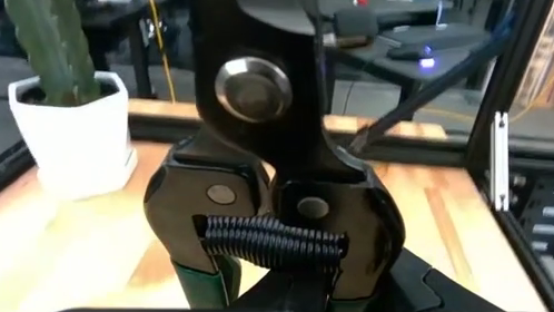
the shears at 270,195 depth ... 7.7 cm
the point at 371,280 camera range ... 7.6 cm
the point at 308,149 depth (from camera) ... 6.8 cm
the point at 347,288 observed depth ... 7.9 cm
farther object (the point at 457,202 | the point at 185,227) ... The point at 457,202
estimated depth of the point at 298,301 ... 5.9 cm
